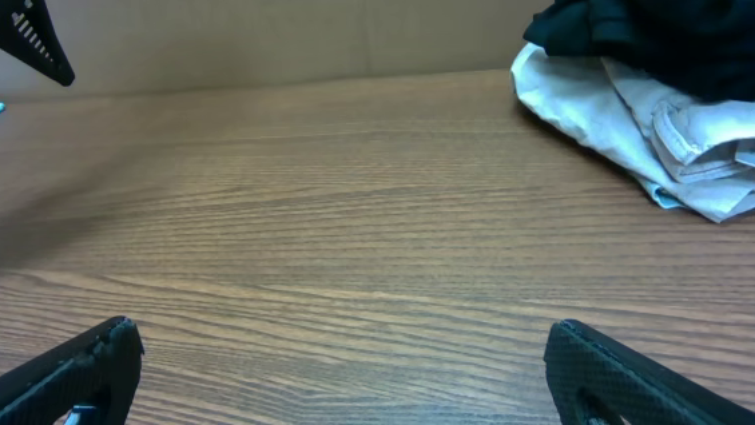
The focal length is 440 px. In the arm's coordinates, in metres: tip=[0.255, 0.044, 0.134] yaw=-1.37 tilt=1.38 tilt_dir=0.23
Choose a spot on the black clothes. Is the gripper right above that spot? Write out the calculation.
Black clothes: pixel (667, 11)
Spot straight below the gripper: below the image
Error right in the image ≈ 0.211 m
Error up in the image ≈ 0.238 m
Image right, in the arm's axes = (cos(yaw), sin(yaw)) = (cos(-1.37), sin(-1.37)) = (0.199, -0.980)
Image up, in the arm's axes = (-sin(yaw), cos(yaw)) = (0.980, 0.199)
Move = error right · image right + error up · image up = 0.211 · (0.199, -0.980) + 0.238 · (0.980, 0.199) = (0.275, -0.159) m
Goal = tip + move = (0.255, 0.044) + (0.275, -0.159) = (0.530, -0.115) m
Length of the move = √(0.275² + (-0.159)²) = 0.318 m
Lined up (within 0.02 m)? 0.318 ≥ 0.02, so no
